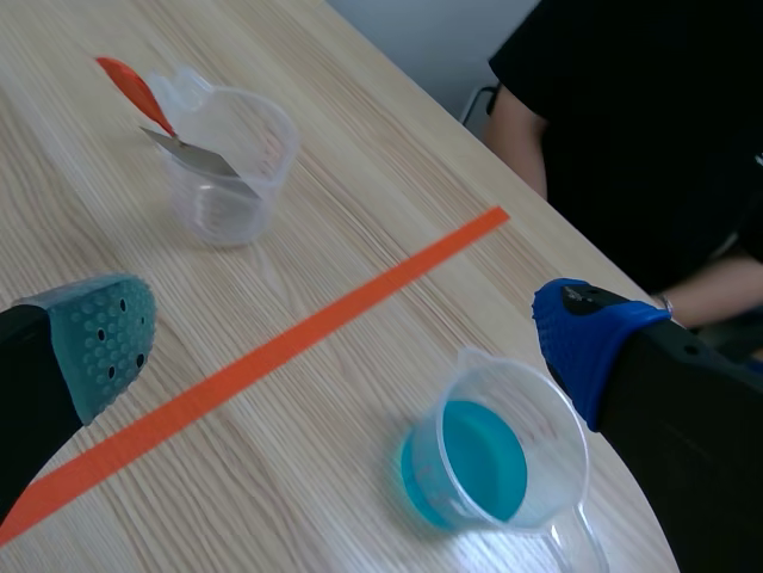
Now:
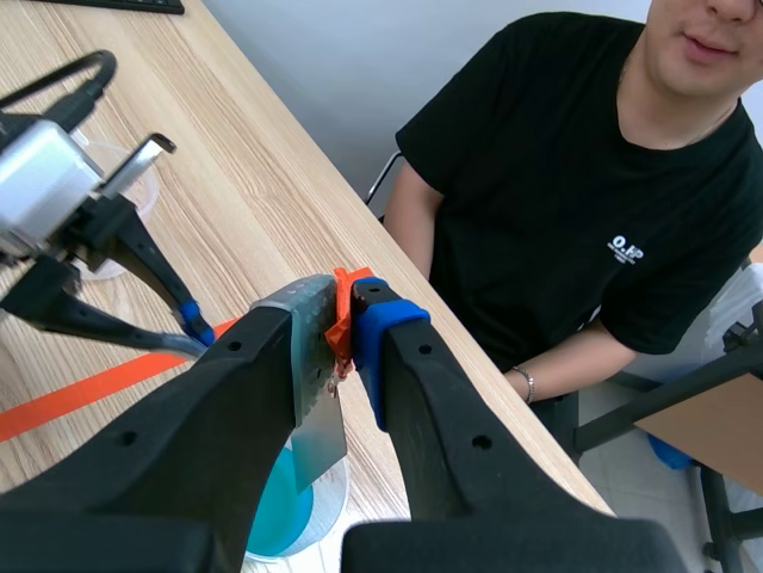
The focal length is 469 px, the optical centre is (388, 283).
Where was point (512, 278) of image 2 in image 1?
[641, 205]
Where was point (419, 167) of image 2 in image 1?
[521, 94]
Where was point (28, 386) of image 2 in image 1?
[198, 364]
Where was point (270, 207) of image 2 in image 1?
[385, 151]
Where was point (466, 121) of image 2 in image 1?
[579, 31]
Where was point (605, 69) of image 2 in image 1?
out of view
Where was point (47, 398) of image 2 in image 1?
[219, 374]
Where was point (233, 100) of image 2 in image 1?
[320, 44]
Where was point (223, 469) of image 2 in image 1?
on the gripper
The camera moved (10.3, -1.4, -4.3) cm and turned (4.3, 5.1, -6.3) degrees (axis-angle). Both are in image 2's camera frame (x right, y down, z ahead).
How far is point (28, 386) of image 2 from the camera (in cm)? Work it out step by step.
In image 1: (198, 364)
Lens distortion: too large to triangulate
Estimated depth ≈ 33.4 cm
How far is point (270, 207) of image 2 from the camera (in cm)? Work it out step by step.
In image 1: (385, 151)
Lens distortion: small
Corrected for the turn = (385, 151) rotated by (-4.3, -5.1, 6.3) degrees = (356, 186)
Disparity in x = 356 - 270 = 86 px
Pixels from centre = 356 - 388 = -32 px
Depth = (focal length * move right - pixels from centre * move ahead) / disparity = (469 * 10.3 - (-32) * (-4.3)) / 86 = (4830.7 - 137.6) / 86 = 4693.1 / 86 = 54.6 cm
